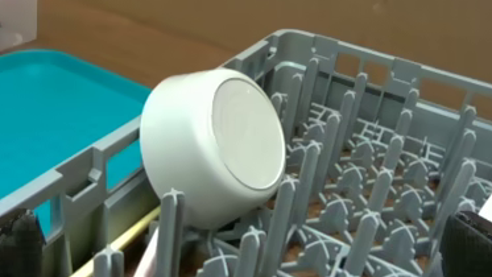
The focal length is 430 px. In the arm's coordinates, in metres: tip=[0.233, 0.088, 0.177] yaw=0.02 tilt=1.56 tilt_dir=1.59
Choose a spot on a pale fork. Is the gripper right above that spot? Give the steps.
Pale fork: pixel (140, 276)
Spot straight below the gripper: below the image
Error right in the image ≈ -0.040 m
Error up in the image ≈ 0.112 m
Image right, in the arm's axes = (cos(yaw), sin(yaw)) = (cos(0.02), sin(0.02)) = (1.000, 0.020)
Image up, in the arm's axes = (-sin(yaw), cos(yaw)) = (-0.020, 1.000)
Move = error right × image right + error up × image up = -0.040 × (1.000, 0.020) + 0.112 × (-0.020, 1.000) = (-0.042, 0.111) m
New position = tip + move = (0.233, 0.088) + (-0.042, 0.111) = (0.191, 0.199) m
Length of the move = √((-0.042)² + 0.111²) = 0.119 m
Lined up (within 0.02 m)? 0.119 ≥ 0.02, so no
